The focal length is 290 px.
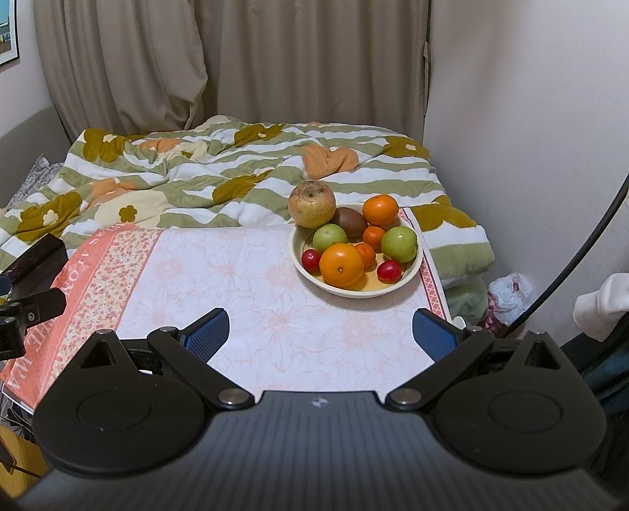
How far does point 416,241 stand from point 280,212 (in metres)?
0.491

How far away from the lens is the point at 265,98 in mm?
1409

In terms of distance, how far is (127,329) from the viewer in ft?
1.127

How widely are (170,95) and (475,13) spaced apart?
4.626ft

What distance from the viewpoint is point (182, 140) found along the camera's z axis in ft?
3.803

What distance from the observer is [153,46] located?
101.7cm

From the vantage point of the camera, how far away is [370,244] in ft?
1.471

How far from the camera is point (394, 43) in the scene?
118.4cm

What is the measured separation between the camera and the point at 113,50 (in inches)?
38.43

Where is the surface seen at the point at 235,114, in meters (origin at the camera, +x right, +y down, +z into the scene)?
(-0.445, -0.685, 1.433)

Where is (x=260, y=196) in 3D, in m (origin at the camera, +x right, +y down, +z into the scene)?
(-0.162, -0.130, 0.819)

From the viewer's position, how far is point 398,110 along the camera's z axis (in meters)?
1.447

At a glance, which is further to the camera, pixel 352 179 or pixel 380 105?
pixel 380 105

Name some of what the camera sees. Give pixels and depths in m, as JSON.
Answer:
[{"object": "floral cloth", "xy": [236, 283], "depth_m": 0.415}, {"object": "brown kiwi", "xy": [351, 222], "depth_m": 0.459}, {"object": "large yellowish apple", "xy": [311, 203], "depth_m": 0.421}]

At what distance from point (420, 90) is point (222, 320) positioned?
1.481 m

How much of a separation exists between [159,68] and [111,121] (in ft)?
1.508

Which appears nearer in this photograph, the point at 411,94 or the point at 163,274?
the point at 163,274

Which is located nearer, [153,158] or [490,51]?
[490,51]
